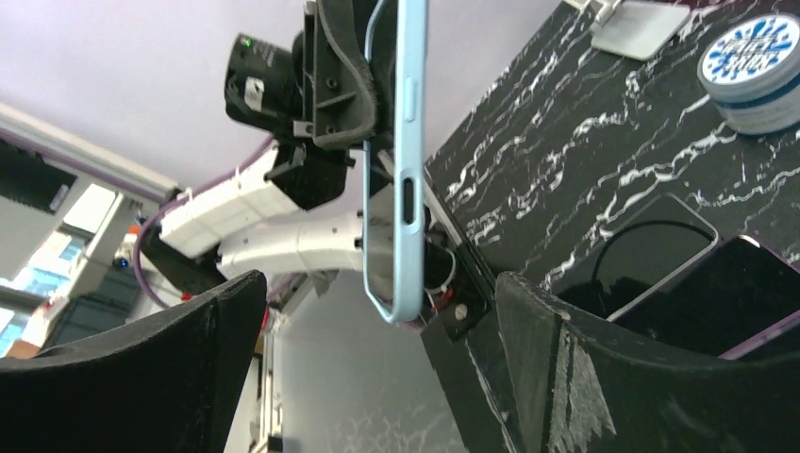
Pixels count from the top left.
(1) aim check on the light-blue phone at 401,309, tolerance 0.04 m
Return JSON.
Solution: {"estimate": true}
